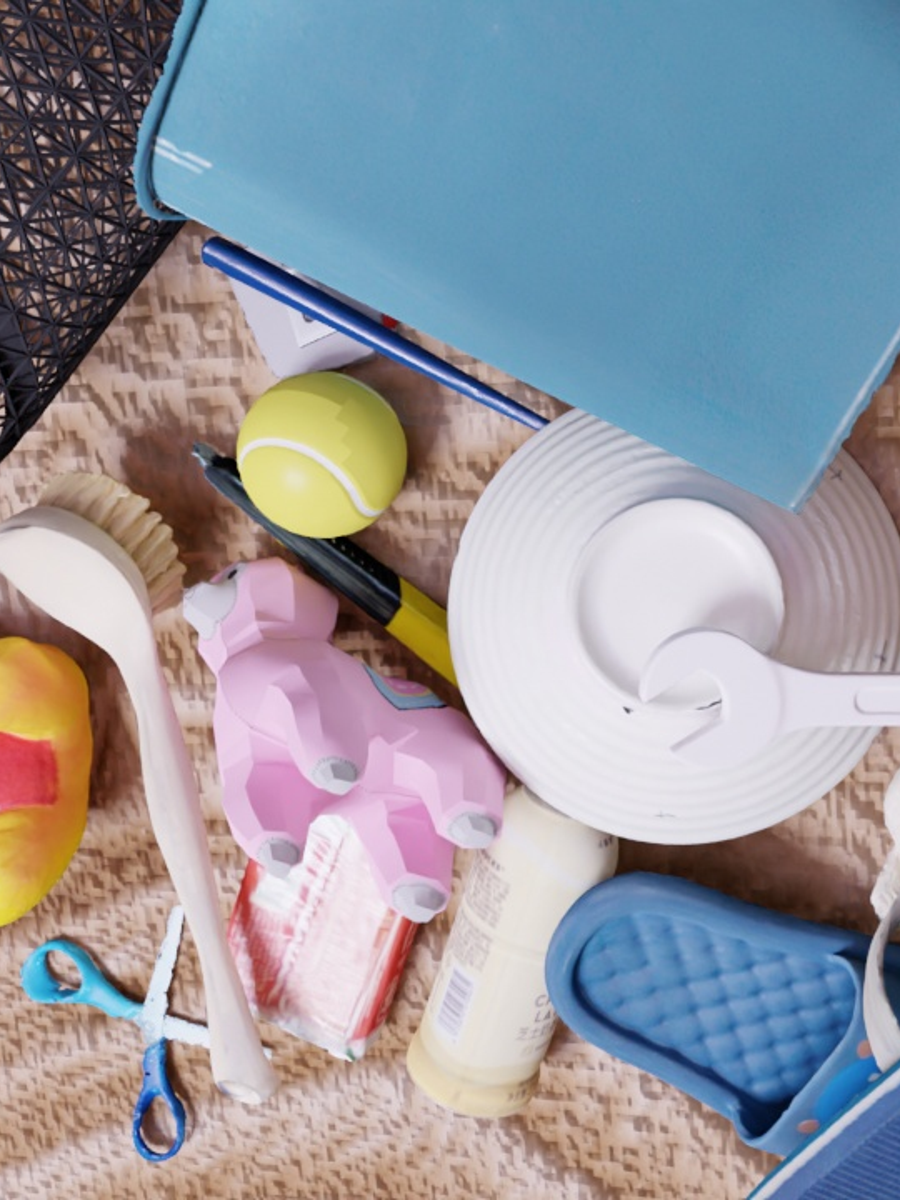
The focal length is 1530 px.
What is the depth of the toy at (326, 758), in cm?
60.2
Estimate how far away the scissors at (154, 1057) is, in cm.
71.0
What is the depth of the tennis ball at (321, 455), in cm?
60.3
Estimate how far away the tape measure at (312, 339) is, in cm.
61.5
